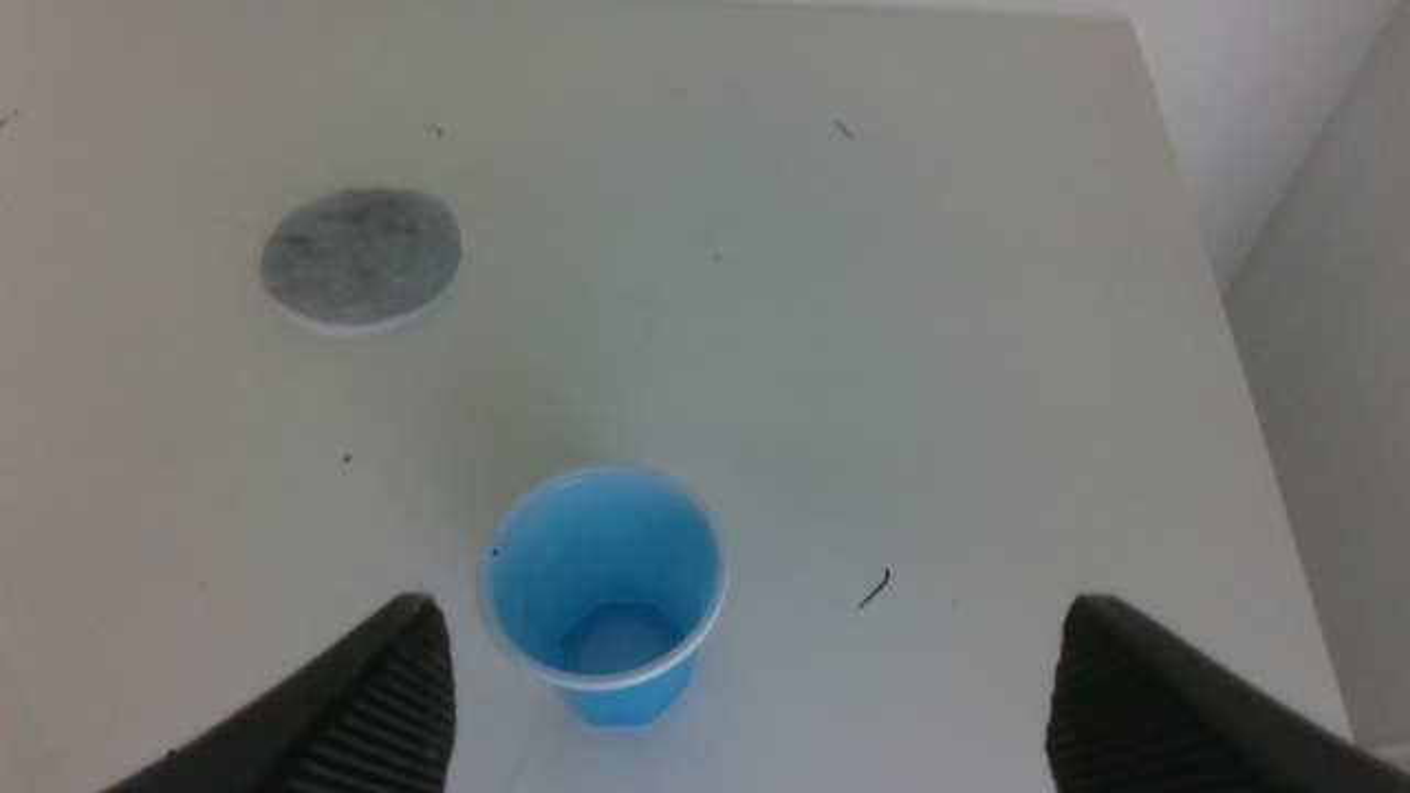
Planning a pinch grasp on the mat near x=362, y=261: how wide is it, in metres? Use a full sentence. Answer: The mat near x=362, y=261 is roughly 0.091 metres across.
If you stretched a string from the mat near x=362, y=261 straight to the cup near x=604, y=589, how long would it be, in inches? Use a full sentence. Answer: The straight-line distance between the mat near x=362, y=261 and the cup near x=604, y=589 is 8.1 inches.
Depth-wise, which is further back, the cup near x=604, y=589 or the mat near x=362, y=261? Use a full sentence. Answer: Of the cup near x=604, y=589 and the mat near x=362, y=261, the one sitting further away is the mat.
